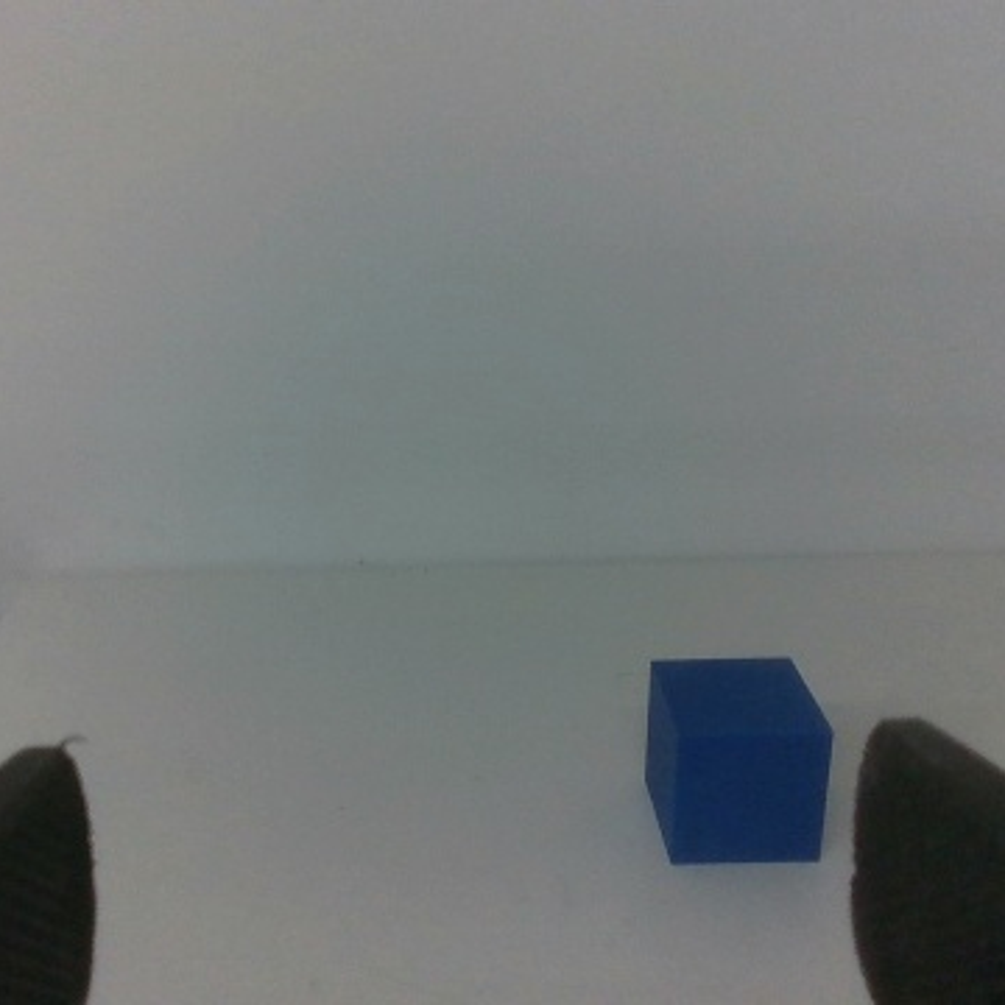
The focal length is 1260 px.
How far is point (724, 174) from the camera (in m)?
0.586
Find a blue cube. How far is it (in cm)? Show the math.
Pixel: (741, 760)
Endpoints: (738, 660), (738, 861)
Apparent size = 861 − 660 = 201 px
Real size ≈ 6.9 cm
Distance from the camera = focal length × real size ÷ apparent size = 1260 × 6.9 ÷ 201 = 43.3 cm
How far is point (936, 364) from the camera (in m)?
0.619
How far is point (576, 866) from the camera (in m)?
0.431
